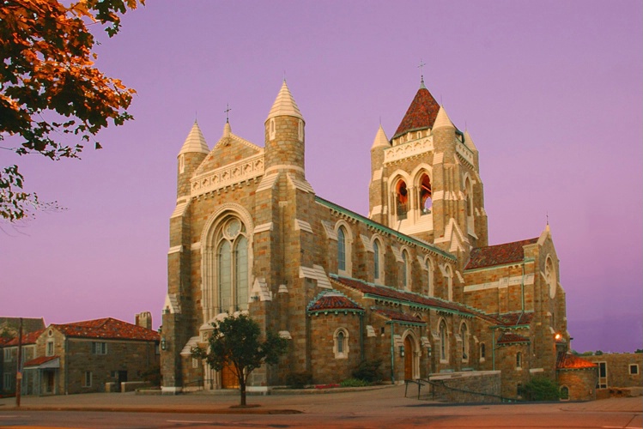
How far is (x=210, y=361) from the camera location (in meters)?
24.7

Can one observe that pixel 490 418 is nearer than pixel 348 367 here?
Yes

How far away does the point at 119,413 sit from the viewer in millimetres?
23859

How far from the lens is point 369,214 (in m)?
59.8

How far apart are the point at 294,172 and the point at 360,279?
8247 millimetres

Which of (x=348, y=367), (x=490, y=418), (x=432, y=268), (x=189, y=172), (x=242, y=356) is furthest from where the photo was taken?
(x=432, y=268)

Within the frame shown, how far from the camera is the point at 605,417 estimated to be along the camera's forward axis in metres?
15.1

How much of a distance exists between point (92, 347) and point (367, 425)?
3603 cm

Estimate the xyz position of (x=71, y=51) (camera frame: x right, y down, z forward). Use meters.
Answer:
(-4.16, -2.71, 11.00)

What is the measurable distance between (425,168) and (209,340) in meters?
35.7

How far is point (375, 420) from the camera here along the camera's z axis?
54.5ft

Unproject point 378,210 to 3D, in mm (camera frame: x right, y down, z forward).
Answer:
(5068, -346, 59031)

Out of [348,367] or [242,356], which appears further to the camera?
[348,367]

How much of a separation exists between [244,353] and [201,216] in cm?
1487

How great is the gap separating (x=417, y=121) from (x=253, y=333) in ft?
128

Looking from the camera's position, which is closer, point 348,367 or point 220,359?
point 220,359

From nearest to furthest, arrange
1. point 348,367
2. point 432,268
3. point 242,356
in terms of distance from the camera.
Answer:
1. point 242,356
2. point 348,367
3. point 432,268

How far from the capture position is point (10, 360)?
50.6 meters

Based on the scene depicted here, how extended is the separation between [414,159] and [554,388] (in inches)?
896

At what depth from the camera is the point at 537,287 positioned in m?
49.2

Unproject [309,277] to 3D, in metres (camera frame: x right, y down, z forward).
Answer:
(-0.59, 3.10, 32.47)

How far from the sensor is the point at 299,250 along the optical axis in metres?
32.5

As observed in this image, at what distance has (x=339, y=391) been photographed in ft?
94.1
